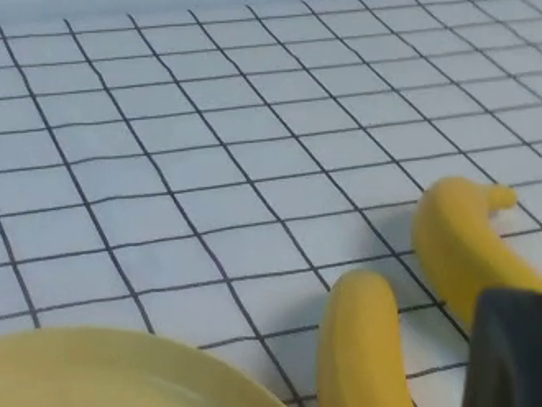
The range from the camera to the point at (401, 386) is thirty-eight centimetres.
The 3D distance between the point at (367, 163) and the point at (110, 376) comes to twenty-three centimetres.
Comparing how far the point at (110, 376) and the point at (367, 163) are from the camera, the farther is the point at (367, 163).
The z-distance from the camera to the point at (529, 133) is sixty-two centimetres.
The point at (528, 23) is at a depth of seventy-five centimetres.
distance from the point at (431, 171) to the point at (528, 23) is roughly twenty-three centimetres
